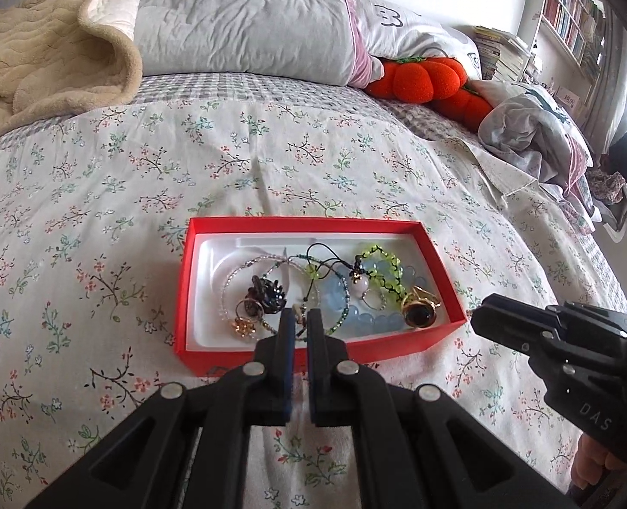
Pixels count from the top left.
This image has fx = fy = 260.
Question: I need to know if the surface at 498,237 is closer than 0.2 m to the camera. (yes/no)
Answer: No

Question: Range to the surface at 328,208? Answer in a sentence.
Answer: The camera is separated from the surface at 328,208 by 27.2 cm.

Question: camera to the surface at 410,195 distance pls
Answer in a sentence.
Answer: The surface at 410,195 lies at roughly 35.7 cm from the camera.

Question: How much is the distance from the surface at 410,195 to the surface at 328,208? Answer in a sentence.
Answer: The segment joining the surface at 410,195 and the surface at 328,208 has a length of 15.4 cm.

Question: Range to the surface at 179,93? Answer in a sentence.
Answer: The surface at 179,93 is at a depth of 33.7 cm.

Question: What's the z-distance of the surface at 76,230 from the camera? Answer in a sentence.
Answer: In camera coordinates, the surface at 76,230 has a depth of 18.2 cm.

